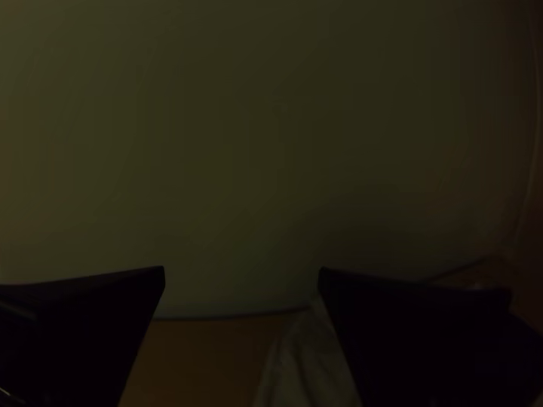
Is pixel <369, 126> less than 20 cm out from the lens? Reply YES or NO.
NO
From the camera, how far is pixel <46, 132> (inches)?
~11.8 in
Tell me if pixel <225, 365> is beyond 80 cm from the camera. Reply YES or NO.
NO
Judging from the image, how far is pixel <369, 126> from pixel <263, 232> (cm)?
~26.8 cm
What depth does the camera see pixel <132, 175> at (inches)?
~14.4 in
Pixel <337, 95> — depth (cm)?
~40.3 cm
